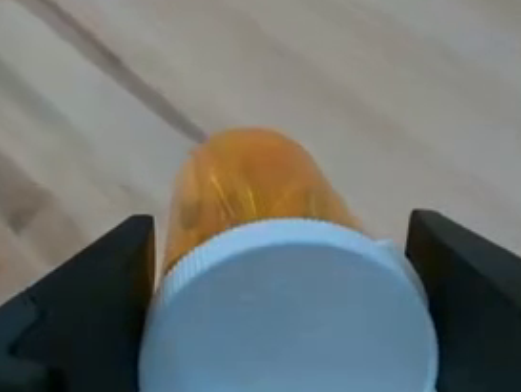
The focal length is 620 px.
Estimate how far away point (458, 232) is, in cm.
9.5
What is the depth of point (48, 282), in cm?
7.7
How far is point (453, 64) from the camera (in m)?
0.20
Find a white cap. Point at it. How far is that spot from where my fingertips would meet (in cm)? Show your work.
Where the fingertips would meet: pixel (275, 239), depth ~ 10.9 cm
White cap: pixel (289, 368), depth ~ 8.4 cm
Forward = object depth - fingertip depth = 8.4 - 10.9 = -2.5 cm
Right of the fingertips ~ -0.1 cm
Down from the fingertips ~ 1.3 cm
Total distance = sqrt(forward**2 + right**2 + down**2) = sqrt((-2.5)**2 + (-0.1)**2 + 1.3**2) = 2.8 cm
